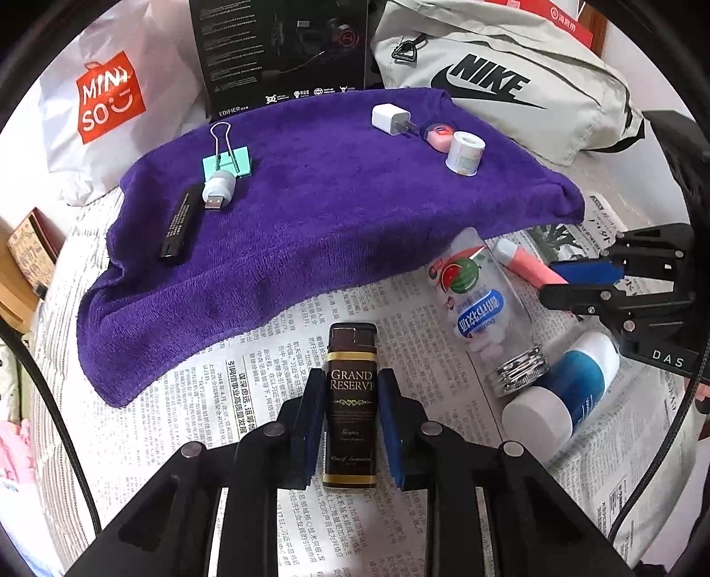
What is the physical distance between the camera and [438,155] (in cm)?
21.4

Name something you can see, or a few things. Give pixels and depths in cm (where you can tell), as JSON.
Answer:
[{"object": "grey Nike bag", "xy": [510, 80]}, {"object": "purple towel", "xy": [333, 213], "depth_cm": 17.2}, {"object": "white charger", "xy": [388, 118], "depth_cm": 21.2}, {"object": "tape roll", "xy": [464, 153], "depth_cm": 18.5}, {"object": "clear candy bottle", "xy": [482, 311]}, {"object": "black box", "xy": [284, 53]}]

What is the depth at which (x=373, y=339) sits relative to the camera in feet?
0.416

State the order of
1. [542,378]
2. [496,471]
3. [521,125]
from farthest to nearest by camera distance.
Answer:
1. [521,125]
2. [542,378]
3. [496,471]

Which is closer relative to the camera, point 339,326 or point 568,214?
point 339,326

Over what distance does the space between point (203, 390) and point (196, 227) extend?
117mm

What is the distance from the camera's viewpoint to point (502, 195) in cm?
13.9

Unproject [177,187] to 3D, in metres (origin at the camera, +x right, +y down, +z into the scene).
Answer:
(-0.157, -0.109, 0.192)

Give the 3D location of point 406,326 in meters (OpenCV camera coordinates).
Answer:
(0.029, 0.010, 0.140)

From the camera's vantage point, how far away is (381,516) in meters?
0.093

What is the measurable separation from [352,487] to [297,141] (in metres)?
0.272

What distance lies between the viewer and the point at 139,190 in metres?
0.161

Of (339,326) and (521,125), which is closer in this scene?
(339,326)

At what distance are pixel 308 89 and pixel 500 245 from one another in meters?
0.313

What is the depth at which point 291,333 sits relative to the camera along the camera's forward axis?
138 millimetres

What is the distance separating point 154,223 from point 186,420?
151 millimetres

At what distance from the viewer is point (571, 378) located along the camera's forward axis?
91mm

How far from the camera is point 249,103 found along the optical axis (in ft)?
0.862
